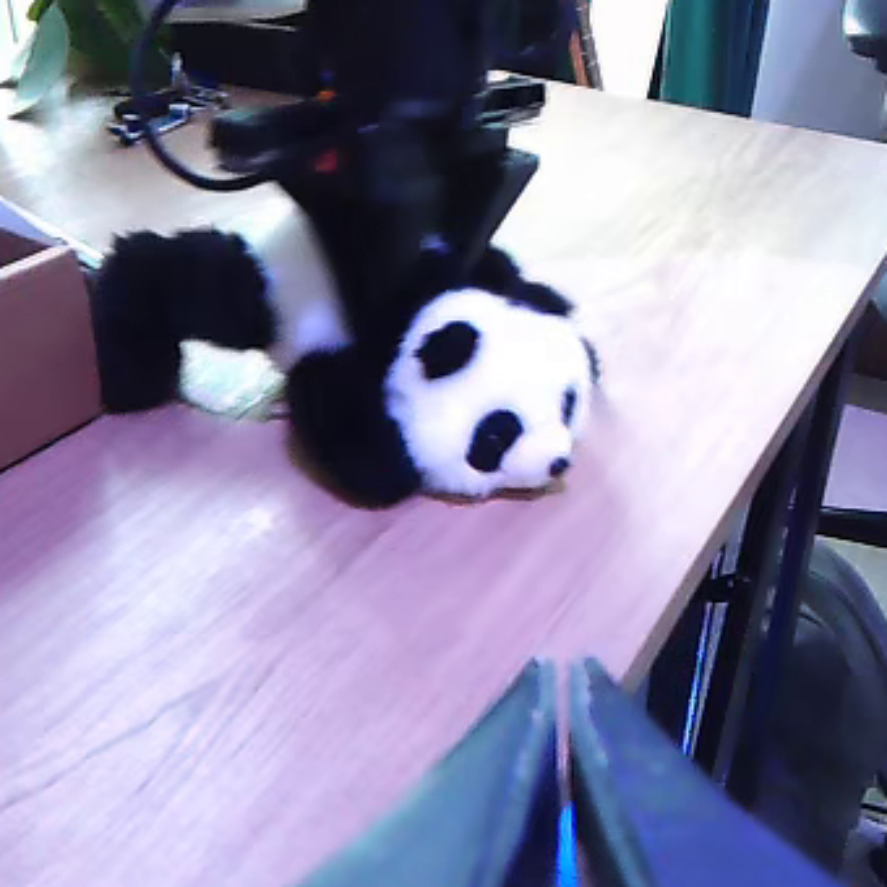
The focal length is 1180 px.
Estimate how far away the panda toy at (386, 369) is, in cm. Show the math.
Actual size ~ 18.0 cm
Edge pixels: (94, 321), (591, 404)
Size in pixels = sqrt((591 - 94)**2 + (404 - 321)**2) = 504 px
Distance from the camera = focal length * actual size / size in pixels = 1180 * 18.0 / 504 = 42.1 cm
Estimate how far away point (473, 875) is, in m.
0.085
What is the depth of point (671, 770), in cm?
10.2
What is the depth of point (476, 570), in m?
0.365
